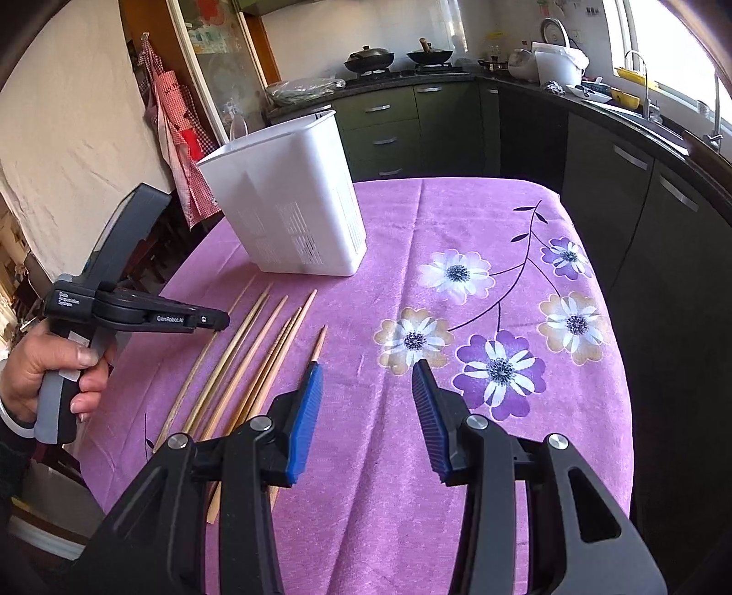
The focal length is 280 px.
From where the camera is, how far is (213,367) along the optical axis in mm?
252

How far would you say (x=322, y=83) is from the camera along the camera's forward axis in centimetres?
133.7

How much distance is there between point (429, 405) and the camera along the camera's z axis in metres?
0.095

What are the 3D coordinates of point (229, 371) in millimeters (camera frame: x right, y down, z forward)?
(-128, 66, 243)

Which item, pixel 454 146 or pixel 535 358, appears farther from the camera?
pixel 454 146

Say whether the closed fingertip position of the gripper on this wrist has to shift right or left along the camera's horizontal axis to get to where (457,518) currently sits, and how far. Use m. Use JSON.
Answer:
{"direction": "right", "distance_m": 0.056}

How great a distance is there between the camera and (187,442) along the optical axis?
0.203ft

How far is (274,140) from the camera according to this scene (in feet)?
0.597

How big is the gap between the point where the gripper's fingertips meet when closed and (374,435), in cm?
7.5

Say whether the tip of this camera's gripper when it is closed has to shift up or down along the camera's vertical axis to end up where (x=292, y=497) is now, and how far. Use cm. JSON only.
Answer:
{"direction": "down", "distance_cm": 9.9}

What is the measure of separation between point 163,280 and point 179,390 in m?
2.217

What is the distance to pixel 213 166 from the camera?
0.709 feet

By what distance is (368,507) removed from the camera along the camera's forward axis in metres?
0.145

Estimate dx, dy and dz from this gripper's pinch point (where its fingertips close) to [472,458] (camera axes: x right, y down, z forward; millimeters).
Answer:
(31, 9, -60)

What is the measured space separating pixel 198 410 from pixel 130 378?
0.163 meters

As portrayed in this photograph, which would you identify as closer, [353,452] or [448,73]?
[353,452]

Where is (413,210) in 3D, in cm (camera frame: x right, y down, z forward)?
(6.5, -11.9, 35.0)

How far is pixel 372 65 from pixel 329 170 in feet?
5.665

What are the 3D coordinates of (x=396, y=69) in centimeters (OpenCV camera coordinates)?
(22.6, -159.7, 144.4)

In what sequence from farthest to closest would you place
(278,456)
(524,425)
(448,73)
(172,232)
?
(172,232)
(448,73)
(524,425)
(278,456)

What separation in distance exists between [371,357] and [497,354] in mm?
99

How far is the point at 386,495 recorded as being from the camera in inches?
5.83

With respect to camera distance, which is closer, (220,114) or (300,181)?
(300,181)

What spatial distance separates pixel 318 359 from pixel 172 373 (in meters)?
0.183

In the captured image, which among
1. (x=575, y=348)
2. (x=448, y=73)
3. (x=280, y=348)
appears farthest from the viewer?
(x=448, y=73)

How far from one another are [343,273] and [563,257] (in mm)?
236

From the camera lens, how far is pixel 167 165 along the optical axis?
38.38 inches
